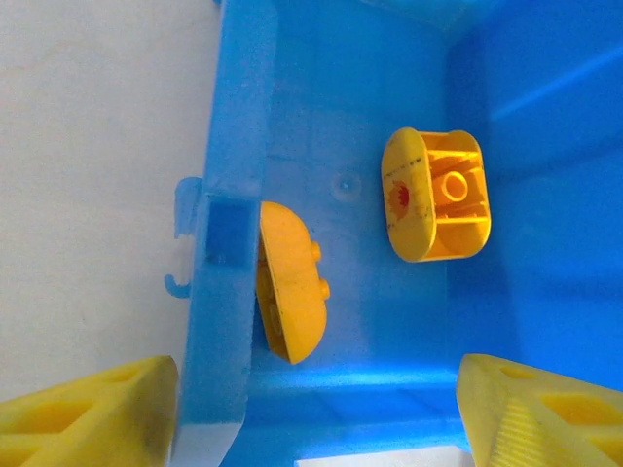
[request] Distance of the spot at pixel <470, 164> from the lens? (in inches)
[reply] 6.8in.
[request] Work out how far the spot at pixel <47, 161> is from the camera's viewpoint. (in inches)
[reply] 6.1in.
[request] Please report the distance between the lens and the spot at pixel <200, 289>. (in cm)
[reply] 8.4cm.
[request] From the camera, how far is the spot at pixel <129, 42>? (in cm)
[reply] 17.2cm.
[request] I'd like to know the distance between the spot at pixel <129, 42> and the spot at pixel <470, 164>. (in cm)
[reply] 16.4cm.
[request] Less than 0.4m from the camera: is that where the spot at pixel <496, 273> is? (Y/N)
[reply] Y.
